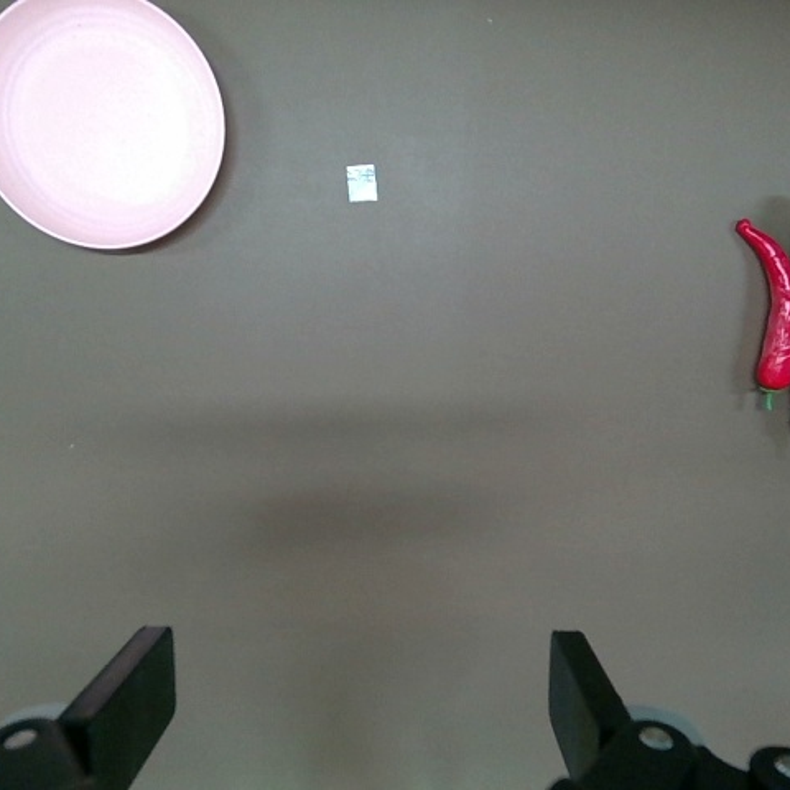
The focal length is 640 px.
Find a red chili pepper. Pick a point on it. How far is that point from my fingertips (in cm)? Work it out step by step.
Where the fingertips would meet: at (365, 643), depth ≈ 16.4 cm
Red chili pepper: at (779, 362), depth ≈ 58.9 cm
Ahead = object depth - fingertip depth = 58.9 - 16.4 = 42.5 cm
Right of the fingertips ≈ 35.8 cm
Down from the fingertips ≈ -9.9 cm
Distance = √(ahead² + right² + down²) = √(42.5² + 35.8² + (-9.9)²) = 56.4 cm
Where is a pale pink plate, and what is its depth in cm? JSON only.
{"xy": [94, 111], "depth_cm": 51.7}
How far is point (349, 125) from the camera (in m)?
0.540
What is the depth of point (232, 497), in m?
0.592
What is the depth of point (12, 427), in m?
0.565
